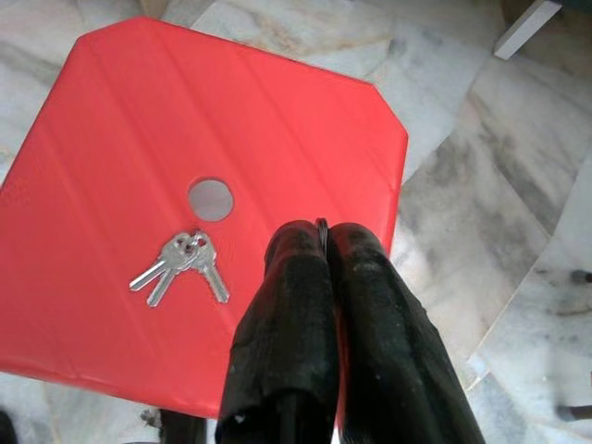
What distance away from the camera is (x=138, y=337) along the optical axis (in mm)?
224

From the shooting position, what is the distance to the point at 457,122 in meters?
0.843

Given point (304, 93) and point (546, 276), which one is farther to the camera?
point (546, 276)

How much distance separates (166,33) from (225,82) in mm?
62

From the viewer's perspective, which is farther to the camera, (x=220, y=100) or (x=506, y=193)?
(x=506, y=193)

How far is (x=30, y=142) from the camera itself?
247 mm

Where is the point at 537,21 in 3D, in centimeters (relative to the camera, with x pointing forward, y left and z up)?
(79.0, -51.6, 42.1)

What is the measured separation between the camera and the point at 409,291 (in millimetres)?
67

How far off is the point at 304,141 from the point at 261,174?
4.2cm

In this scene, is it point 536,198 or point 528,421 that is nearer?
point 528,421

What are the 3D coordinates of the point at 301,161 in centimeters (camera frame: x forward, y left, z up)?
(26.9, -0.4, 4.2)

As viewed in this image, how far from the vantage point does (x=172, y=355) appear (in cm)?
22.3

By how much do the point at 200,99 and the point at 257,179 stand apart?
7.5 centimetres

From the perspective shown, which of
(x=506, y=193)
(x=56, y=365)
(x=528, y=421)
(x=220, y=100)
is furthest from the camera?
(x=506, y=193)

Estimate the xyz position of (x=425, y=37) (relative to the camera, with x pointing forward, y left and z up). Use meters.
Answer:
(0.890, -0.311, 0.437)

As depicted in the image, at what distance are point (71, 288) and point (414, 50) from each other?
0.889 m

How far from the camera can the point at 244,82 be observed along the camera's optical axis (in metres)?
0.281

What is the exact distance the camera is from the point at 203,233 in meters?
0.244

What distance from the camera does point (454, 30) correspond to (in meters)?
0.907

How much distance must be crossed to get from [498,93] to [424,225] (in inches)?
15.59

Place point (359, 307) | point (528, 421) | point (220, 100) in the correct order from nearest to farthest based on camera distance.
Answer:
point (359, 307) < point (220, 100) < point (528, 421)

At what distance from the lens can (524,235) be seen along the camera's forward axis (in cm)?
79.6

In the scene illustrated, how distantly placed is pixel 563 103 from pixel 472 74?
0.239 m
